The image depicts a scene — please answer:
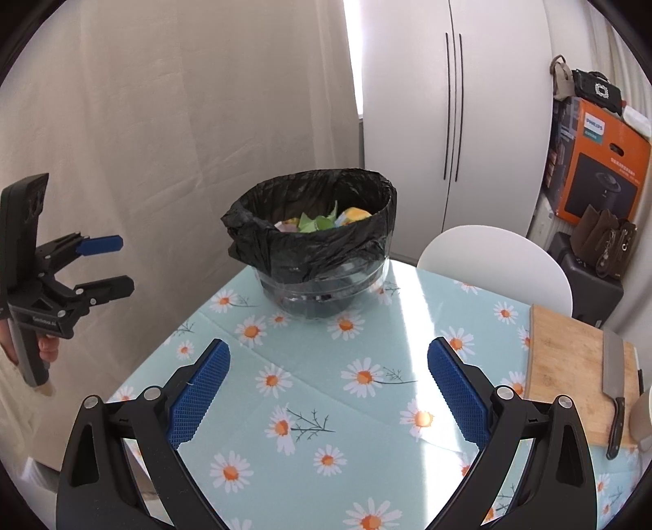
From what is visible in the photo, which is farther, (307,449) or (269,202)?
(269,202)

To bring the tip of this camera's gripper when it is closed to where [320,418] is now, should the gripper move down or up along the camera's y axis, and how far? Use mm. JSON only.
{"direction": "down", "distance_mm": 156}

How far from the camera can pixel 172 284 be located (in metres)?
0.599

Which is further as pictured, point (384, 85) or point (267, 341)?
point (384, 85)

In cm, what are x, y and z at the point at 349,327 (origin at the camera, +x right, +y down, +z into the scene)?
(3.9, 9.2, 39.8)

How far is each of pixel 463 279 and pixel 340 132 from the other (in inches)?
35.94

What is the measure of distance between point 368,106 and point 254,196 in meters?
1.085

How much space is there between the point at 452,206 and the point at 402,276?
38.46 inches

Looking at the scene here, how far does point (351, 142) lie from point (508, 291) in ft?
3.444

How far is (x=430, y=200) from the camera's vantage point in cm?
126.6

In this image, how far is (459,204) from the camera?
3.857ft

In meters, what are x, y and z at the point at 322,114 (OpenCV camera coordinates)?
(-0.012, -0.653, 0.900)

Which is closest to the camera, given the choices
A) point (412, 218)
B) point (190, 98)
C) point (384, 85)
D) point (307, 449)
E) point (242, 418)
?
point (307, 449)

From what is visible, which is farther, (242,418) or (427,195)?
(427,195)

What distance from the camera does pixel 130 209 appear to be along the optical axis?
0.437 m

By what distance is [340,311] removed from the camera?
398 mm

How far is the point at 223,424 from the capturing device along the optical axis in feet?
0.925

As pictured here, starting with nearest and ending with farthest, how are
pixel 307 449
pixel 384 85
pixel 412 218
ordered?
pixel 307 449
pixel 384 85
pixel 412 218

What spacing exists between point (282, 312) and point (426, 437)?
0.309 m

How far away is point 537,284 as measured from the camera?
0.385m

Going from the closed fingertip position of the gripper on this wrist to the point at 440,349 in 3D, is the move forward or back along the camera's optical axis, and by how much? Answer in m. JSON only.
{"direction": "back", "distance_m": 0.031}

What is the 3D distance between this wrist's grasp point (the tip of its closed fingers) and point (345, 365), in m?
0.242

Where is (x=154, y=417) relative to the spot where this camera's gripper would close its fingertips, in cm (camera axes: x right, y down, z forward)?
(-5.4, 0.9, -7.5)

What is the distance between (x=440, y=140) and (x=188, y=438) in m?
1.350

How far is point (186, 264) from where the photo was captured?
624 mm

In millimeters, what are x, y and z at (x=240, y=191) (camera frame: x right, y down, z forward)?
(-260, -246, 712)

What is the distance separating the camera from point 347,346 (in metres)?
0.371
